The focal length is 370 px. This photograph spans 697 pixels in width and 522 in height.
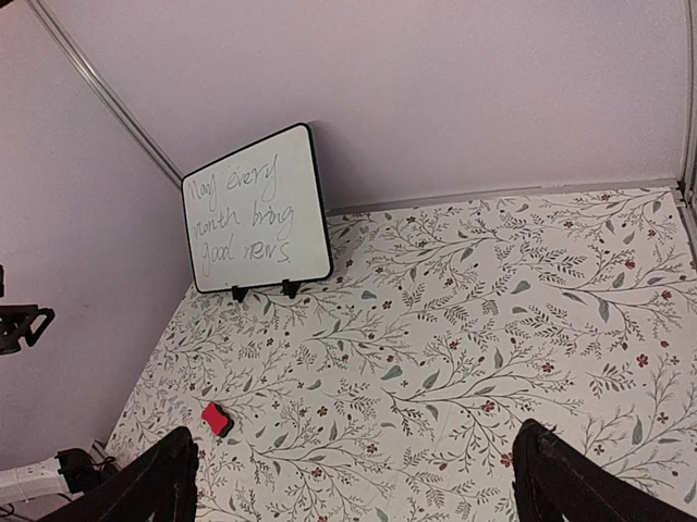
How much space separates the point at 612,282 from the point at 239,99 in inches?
29.33

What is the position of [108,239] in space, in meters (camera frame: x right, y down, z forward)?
(-0.616, -0.049, 0.808)

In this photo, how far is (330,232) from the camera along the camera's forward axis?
2.654ft

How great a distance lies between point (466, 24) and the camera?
1.458ft

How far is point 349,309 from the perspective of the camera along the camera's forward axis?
638 mm

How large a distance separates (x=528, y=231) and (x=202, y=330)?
2.322 ft

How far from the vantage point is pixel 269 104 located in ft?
2.243

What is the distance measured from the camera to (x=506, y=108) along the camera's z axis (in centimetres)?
52.7

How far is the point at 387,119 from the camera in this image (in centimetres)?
62.7

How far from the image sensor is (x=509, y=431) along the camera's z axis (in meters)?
0.386

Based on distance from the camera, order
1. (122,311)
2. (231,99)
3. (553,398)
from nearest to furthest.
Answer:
(553,398) → (231,99) → (122,311)

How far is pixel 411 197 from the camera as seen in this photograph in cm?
75.4

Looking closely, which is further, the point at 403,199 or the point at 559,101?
the point at 403,199

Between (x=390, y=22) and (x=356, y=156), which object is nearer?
(x=390, y=22)

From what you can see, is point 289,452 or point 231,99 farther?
point 231,99

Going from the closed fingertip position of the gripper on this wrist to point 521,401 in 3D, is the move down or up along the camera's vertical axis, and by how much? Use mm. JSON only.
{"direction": "down", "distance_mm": 124}

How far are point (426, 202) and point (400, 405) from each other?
1.330 ft

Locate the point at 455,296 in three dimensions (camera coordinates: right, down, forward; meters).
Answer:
(0.161, 0.057, 0.552)

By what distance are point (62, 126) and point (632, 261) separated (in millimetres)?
1195

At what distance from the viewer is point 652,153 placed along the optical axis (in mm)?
464

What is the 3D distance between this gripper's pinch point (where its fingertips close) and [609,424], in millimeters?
401

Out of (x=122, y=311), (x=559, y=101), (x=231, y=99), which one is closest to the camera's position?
(x=559, y=101)

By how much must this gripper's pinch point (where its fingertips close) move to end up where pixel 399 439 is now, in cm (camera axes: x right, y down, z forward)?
(6.2, 18.4, 35.1)

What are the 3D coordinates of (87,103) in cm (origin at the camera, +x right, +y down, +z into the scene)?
(-68.2, -40.3, 73.9)

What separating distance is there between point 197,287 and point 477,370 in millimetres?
691

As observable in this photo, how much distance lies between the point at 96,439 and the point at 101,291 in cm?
39.0

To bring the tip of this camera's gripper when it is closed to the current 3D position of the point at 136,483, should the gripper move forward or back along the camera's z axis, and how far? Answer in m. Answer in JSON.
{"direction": "back", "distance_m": 0.030}
